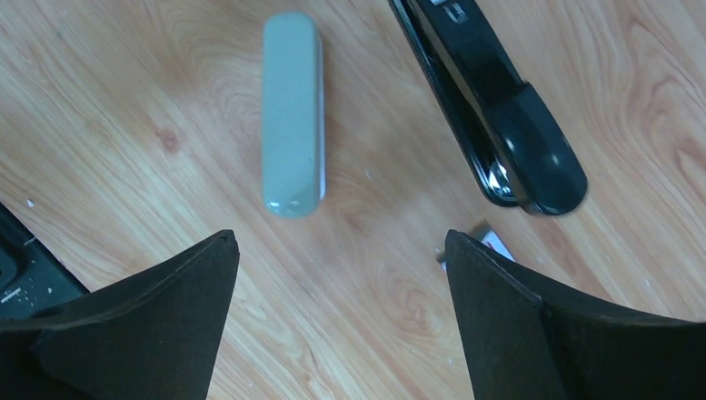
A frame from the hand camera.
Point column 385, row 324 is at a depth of 0.269 m.
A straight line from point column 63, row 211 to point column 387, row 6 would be 0.244 m long.
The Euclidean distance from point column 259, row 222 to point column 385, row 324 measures 0.110 m.
